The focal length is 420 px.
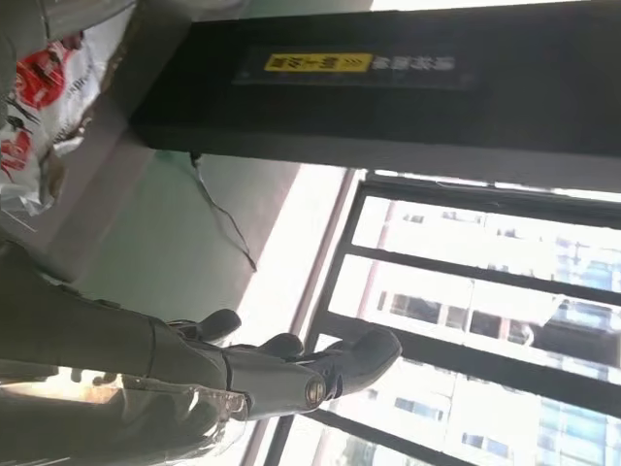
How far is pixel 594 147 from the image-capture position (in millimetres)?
245

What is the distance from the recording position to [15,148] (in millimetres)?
222

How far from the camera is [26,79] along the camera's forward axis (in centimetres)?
22.7

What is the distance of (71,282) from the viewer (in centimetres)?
33.7

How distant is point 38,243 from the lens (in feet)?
0.982

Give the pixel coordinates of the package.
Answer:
[52, 79]

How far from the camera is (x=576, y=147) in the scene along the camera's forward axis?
24.8cm

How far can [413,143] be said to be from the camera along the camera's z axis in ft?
0.915
